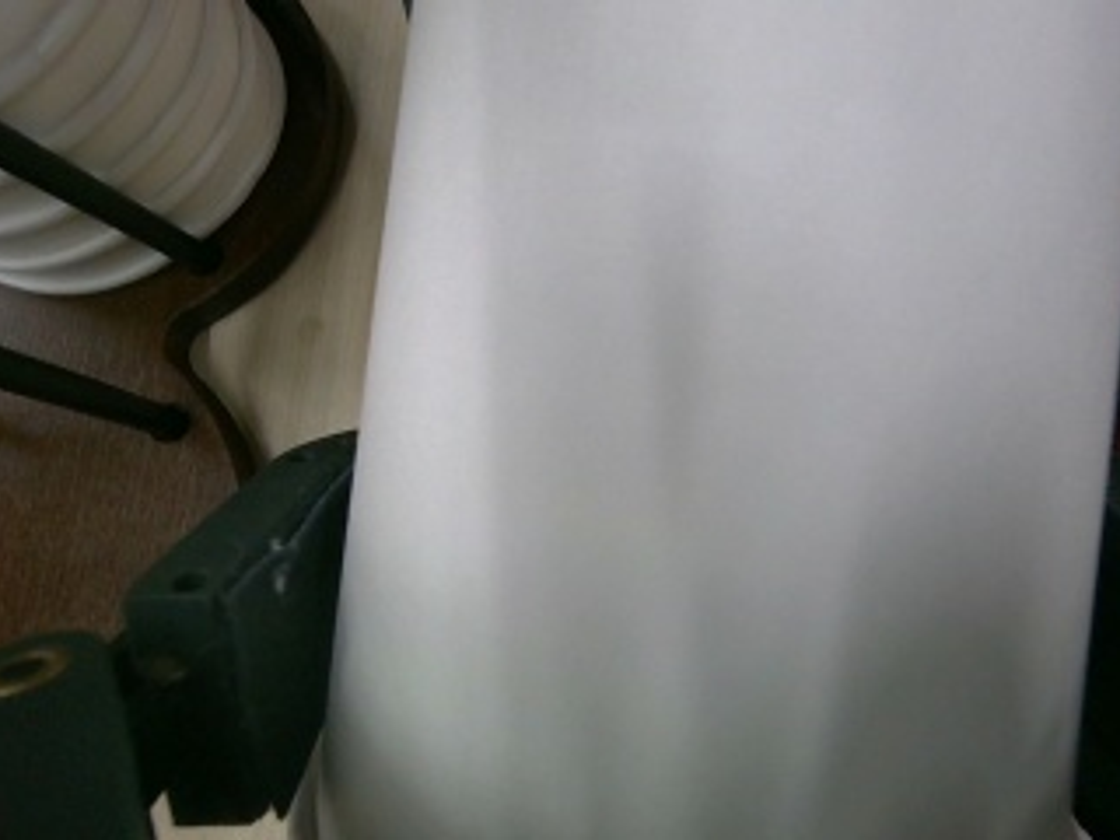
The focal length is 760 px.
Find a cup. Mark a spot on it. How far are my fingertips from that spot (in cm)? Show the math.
Where the fingertips would meet: pixel (677, 470), depth ≈ 11.4 cm
Cup: pixel (747, 351), depth ≈ 5.4 cm
Forward = object depth − fingertip depth = 5.4 − 11.4 = -6.0 cm
Right of the fingertips ≈ 0.0 cm
Down from the fingertips ≈ -1.2 cm
Distance = √(forward² + right² + down²) = √((-6.0)² + 0.0² + (-1.2)²) = 6.1 cm
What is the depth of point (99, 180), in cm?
13.7
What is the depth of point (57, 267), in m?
0.16
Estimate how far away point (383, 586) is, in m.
0.07
